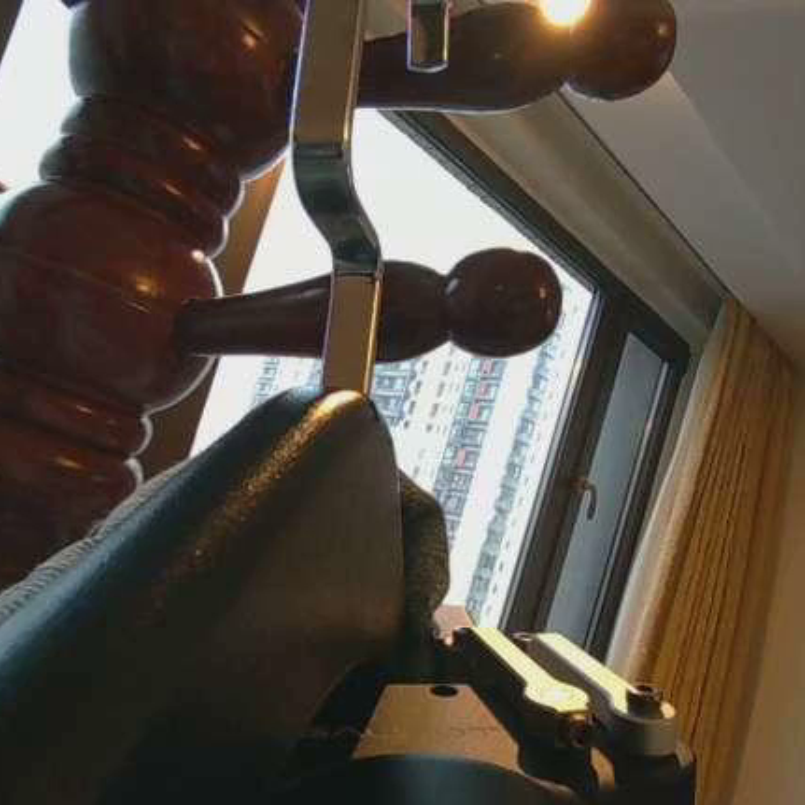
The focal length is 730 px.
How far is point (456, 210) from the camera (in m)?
1.839
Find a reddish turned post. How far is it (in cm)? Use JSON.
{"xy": [86, 288], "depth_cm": 21.7}
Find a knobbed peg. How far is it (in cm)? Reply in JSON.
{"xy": [497, 307], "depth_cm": 18.3}
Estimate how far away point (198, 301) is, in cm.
22.9
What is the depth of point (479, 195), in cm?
186.4
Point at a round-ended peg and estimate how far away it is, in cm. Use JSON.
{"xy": [626, 38], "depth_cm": 19.5}
